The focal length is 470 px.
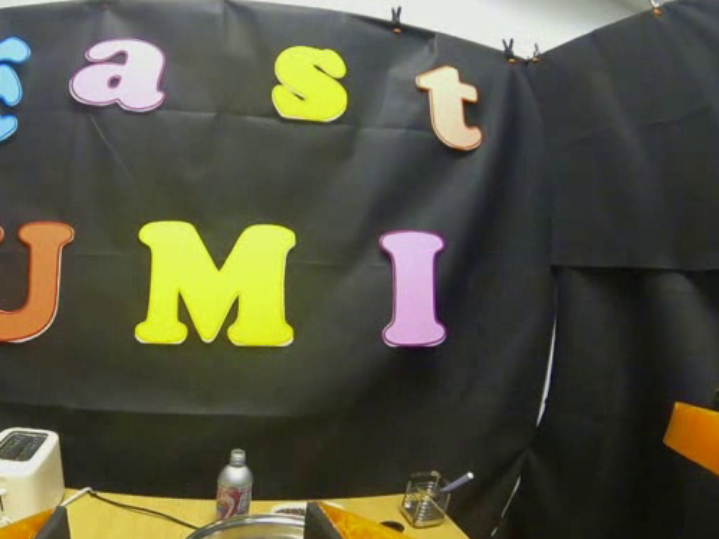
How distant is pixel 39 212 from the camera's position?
0.77 m

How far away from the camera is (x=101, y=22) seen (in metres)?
0.84

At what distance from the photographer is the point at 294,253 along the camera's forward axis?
0.96 meters

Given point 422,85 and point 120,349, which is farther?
point 422,85

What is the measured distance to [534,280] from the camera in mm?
1156

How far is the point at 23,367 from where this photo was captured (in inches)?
28.74

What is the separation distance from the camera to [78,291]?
789 mm

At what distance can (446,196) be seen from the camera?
3.582 feet

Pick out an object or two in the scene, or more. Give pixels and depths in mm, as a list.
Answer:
- bottle (235, 486): 650 mm
- toaster (16, 475): 474 mm

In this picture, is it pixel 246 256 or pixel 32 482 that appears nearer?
pixel 32 482

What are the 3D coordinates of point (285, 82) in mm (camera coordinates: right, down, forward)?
(-137, -493, 987)

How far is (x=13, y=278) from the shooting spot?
73.7cm

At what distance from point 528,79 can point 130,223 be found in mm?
1208

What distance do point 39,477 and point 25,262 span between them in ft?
1.64

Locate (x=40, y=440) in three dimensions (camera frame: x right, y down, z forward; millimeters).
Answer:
(-543, 345, 613)

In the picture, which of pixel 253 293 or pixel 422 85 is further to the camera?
pixel 422 85

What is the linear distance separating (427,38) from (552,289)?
0.81 m

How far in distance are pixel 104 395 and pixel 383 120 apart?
3.092 ft
